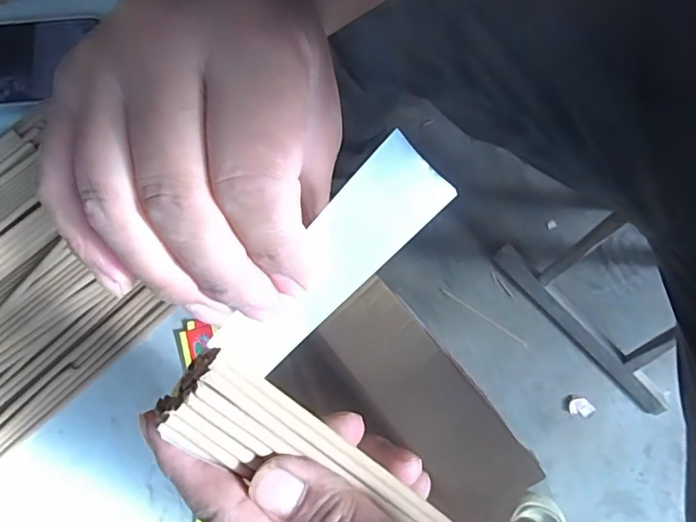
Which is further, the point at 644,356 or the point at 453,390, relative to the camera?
the point at 644,356

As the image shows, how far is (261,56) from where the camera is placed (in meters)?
0.134

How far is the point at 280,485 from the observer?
0.550 ft

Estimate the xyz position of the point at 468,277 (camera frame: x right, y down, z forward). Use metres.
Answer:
(0.188, 0.025, 0.808)

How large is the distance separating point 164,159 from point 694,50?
1.401ft

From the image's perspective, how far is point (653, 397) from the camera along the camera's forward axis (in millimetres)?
752

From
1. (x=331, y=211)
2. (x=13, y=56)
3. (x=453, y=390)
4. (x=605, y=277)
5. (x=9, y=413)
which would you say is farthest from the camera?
(x=605, y=277)

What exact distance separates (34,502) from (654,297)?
825 mm

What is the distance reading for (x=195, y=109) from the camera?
13.5 centimetres

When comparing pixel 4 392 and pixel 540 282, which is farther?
pixel 540 282

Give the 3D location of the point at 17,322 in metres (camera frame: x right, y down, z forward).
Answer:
(-0.212, 0.039, 0.322)

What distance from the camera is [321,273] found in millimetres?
167

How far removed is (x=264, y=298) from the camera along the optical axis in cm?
16.3

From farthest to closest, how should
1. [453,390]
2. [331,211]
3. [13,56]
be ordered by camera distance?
1. [453,390]
2. [13,56]
3. [331,211]

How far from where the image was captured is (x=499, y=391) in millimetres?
771

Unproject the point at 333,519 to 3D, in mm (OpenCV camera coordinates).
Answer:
(-5, 81, 161)

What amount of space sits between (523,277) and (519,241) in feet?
0.257

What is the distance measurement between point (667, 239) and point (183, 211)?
1.373 feet

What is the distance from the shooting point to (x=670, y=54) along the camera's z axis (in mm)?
403

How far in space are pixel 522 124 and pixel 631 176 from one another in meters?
0.097

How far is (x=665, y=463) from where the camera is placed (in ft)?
2.451

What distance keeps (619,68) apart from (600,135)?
5.2cm

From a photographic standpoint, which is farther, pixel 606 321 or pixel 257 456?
pixel 606 321
